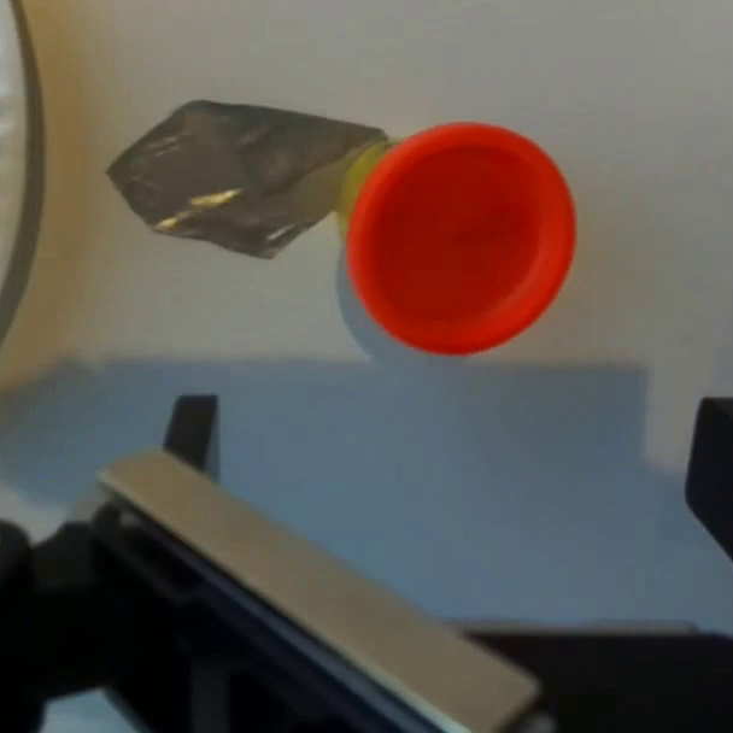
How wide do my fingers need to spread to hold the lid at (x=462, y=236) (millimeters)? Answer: 50
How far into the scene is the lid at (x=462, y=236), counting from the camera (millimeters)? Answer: 198
